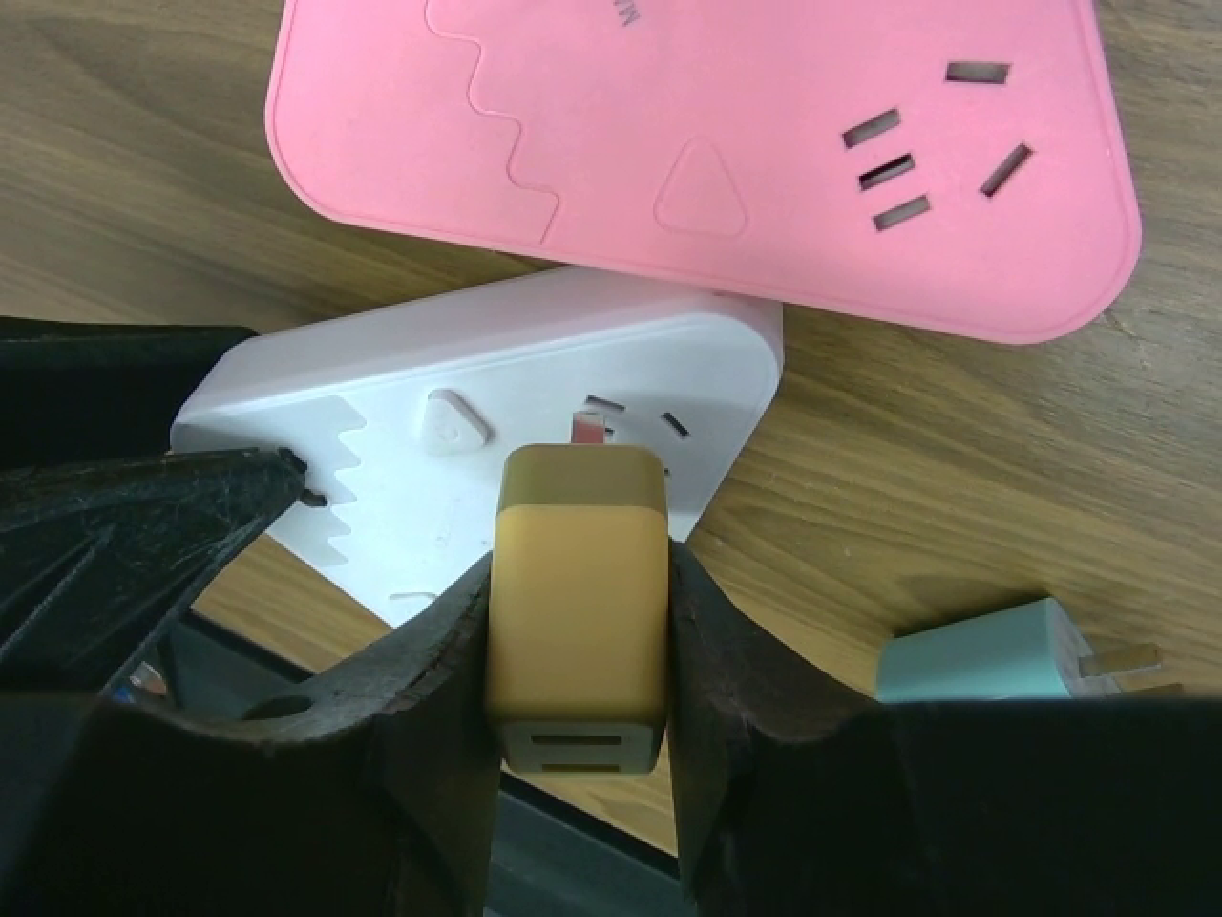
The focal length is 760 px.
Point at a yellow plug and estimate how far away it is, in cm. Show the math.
Location: (577, 593)
Edge pixels: (578, 444), (578, 772)
Apparent size = 772 − 444 = 328 px
Actual size ≈ 5.1 cm
Distance from the camera = focal length × actual size / apparent size = 760 × 5.1 / 328 = 11.8 cm
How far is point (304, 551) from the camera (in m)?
0.204
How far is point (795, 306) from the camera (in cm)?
15.9
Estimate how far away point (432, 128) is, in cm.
13.0
